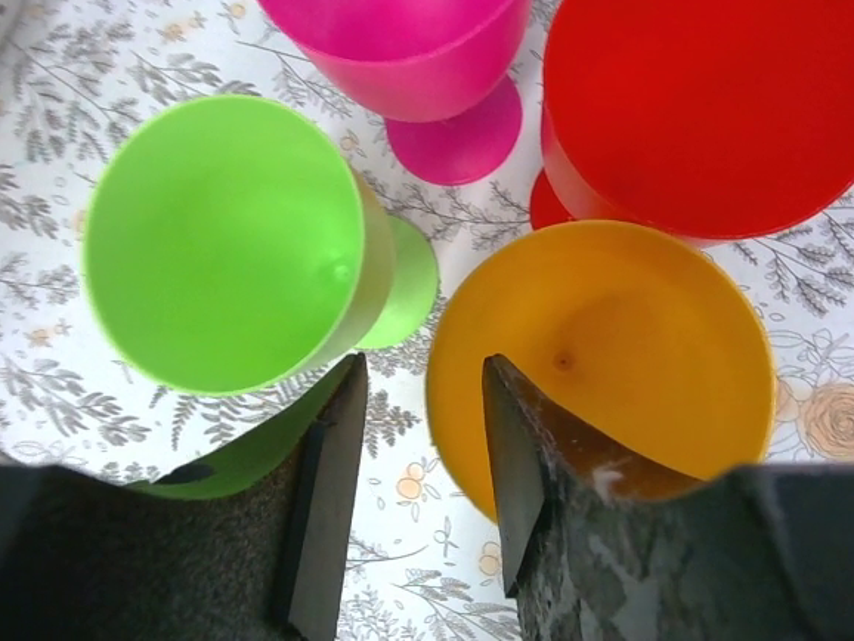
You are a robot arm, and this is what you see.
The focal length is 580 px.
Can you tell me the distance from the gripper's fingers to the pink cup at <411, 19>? The gap is 6.2 inches.
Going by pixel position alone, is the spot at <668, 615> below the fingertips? Yes.
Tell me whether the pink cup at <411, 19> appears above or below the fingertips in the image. In the image, the pink cup at <411, 19> is above the fingertips.
